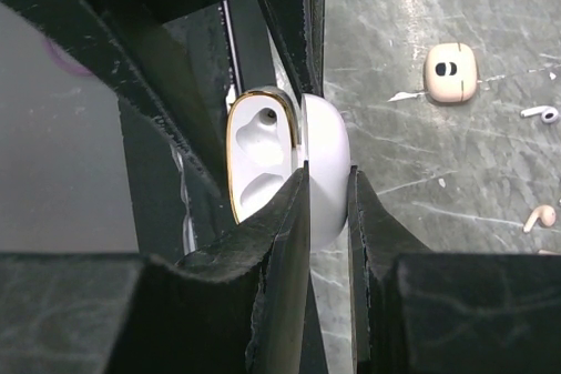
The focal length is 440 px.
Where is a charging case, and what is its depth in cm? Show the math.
Location: (268, 144)
Edge pixels: (228, 163), (349, 174)
Span in pixels = √((349 − 228)² + (174 − 163)²) = 121 px
Actual span ≈ 4.2 cm
Distance from the camera = focal length × actual span ÷ span in pixels = 440 × 4.2 ÷ 121 = 15.3 cm
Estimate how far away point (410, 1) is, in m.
0.423
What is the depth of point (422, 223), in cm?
39.4
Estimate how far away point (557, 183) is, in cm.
38.9
